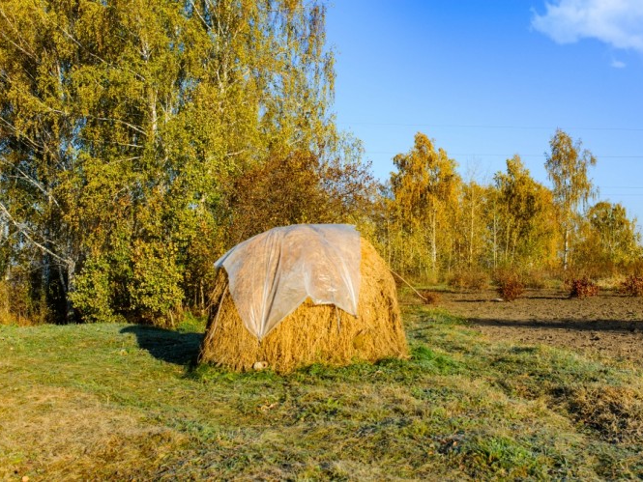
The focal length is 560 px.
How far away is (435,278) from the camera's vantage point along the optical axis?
30121mm

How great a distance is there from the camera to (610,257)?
31.3 m

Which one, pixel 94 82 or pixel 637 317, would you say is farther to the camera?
pixel 94 82

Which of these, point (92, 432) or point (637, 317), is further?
point (637, 317)

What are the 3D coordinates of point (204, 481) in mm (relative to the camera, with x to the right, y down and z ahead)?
(-933, 1919, 4437)

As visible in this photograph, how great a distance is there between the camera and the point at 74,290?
18807 millimetres

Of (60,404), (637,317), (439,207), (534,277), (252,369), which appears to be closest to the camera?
(60,404)

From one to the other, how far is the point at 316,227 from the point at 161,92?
11.8 m

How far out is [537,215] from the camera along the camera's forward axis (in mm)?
33401

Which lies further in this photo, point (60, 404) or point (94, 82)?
point (94, 82)

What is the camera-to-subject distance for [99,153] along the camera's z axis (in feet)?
61.8

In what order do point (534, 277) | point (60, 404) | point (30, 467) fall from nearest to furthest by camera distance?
point (30, 467) → point (60, 404) → point (534, 277)

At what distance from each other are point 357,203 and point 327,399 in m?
10.7

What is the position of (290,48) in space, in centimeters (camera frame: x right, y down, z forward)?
(-124, -773, 2239)

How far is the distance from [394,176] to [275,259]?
2653cm

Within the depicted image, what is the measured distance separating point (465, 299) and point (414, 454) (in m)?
17.4

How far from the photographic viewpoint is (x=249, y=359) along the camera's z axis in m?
8.40

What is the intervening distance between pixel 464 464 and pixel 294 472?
143 cm

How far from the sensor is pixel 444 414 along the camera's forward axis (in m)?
5.97

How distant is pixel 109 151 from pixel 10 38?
6.28 m

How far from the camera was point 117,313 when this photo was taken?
17020mm

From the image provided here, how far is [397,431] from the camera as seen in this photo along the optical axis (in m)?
5.42

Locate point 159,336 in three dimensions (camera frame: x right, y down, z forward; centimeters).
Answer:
(-357, 211, 1224)
